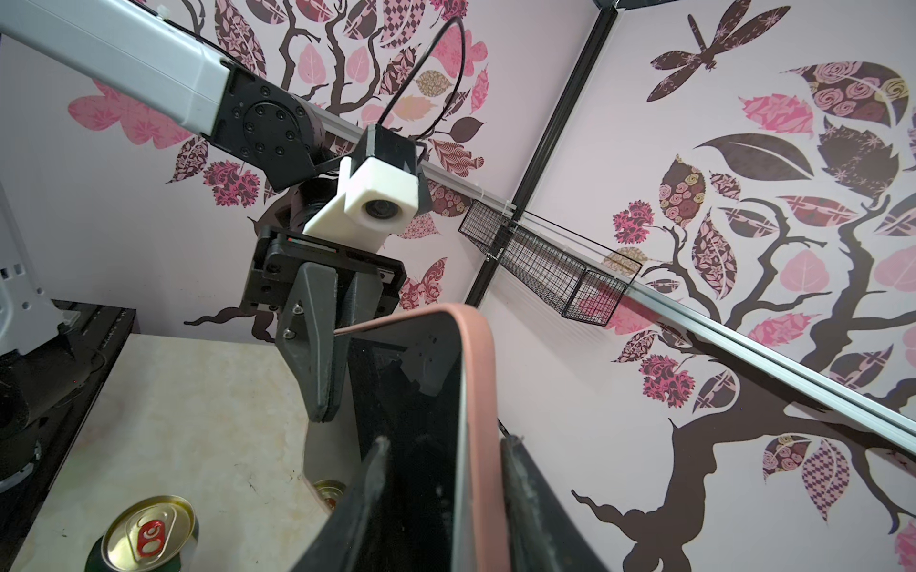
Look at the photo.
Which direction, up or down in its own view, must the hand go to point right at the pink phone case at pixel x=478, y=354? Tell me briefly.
Shift up.
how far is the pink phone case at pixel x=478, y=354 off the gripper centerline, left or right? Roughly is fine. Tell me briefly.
Best guess: 8mm to the right.
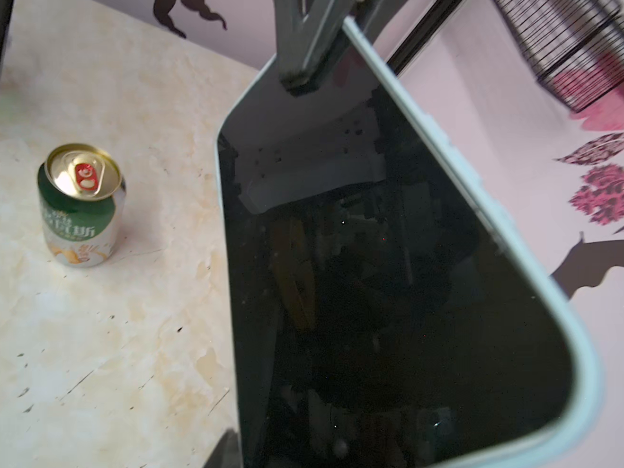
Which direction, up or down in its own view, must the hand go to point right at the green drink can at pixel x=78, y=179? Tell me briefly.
Shift up.
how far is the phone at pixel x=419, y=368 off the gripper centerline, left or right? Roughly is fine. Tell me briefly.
Best guess: 27mm to the right.
